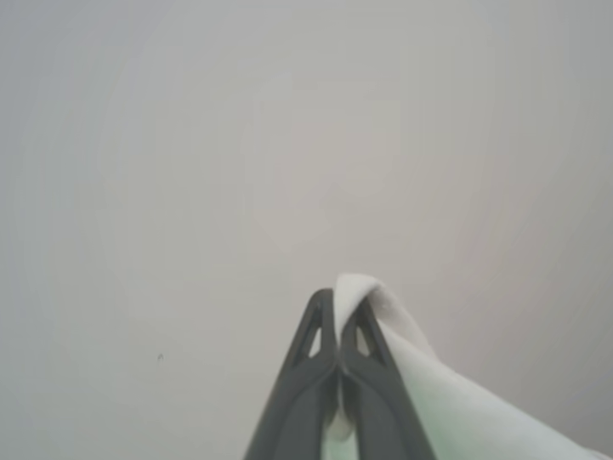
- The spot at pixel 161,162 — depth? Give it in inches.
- Approximately 15.9 inches.
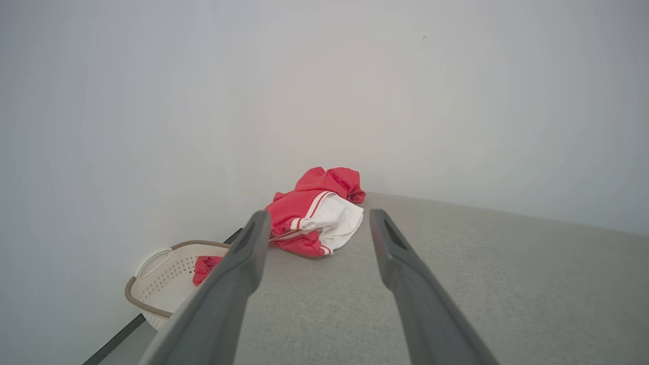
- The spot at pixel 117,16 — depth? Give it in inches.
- Approximately 19.4 inches.
